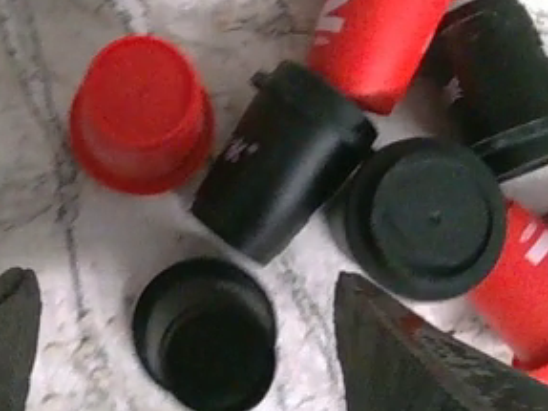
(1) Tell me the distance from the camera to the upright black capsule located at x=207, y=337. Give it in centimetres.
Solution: 15.7 cm
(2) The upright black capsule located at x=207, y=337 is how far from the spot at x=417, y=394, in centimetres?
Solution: 6.8 cm
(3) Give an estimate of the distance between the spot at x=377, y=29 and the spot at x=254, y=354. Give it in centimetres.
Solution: 8.1 cm
